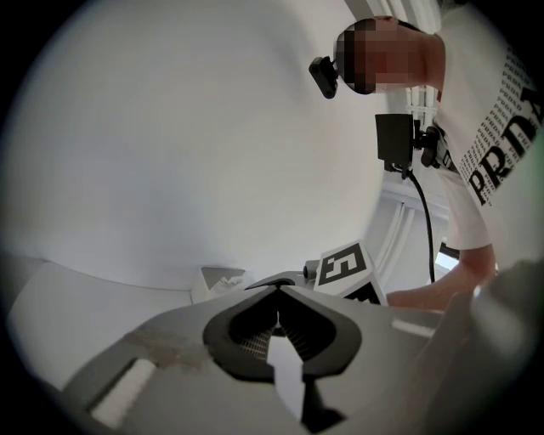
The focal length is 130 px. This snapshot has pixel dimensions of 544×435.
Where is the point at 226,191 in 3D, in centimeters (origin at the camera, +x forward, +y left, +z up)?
(25.0, 9.6, 5.5)

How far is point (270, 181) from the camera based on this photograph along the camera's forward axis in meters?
0.314

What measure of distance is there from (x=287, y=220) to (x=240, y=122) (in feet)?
0.944

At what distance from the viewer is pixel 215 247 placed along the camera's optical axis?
0.878ft

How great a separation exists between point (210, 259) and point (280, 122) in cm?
36.8

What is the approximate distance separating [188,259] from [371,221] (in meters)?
2.007

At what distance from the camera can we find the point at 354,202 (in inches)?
29.66

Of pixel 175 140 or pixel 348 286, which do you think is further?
pixel 175 140

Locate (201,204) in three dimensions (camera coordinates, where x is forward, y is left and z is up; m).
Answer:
(0.224, 0.136, 0.027)

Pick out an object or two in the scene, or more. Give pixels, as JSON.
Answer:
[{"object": "box", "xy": [218, 276]}]

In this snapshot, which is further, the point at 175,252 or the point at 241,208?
the point at 241,208

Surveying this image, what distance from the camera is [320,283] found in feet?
0.383

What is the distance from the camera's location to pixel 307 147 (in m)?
0.355

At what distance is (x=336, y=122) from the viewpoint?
0.406m

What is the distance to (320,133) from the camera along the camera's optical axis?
0.371m

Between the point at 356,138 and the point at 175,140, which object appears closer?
the point at 175,140

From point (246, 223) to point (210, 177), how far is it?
0.135 m

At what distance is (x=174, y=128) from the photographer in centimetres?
15.2
